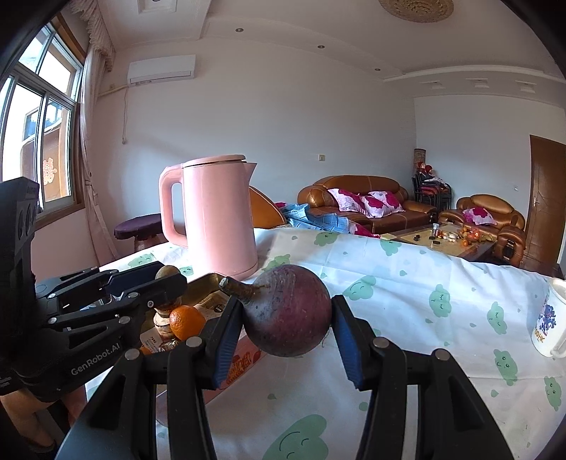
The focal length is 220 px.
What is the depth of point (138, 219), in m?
1.85
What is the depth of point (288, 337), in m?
0.09
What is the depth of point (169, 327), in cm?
22.5
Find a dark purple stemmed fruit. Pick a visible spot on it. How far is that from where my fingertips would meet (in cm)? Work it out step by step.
Where the fingertips would meet: at (287, 303), depth ≈ 12.9 cm
Dark purple stemmed fruit: at (287, 309), depth ≈ 9.4 cm
Ahead = object depth - fingertip depth = 9.4 - 12.9 = -3.5 cm
Right of the fingertips ≈ 0.0 cm
Down from the fingertips ≈ -0.7 cm
Distance = √(ahead² + right² + down²) = √((-3.5)² + 0.0² + (-0.7)²) = 3.6 cm
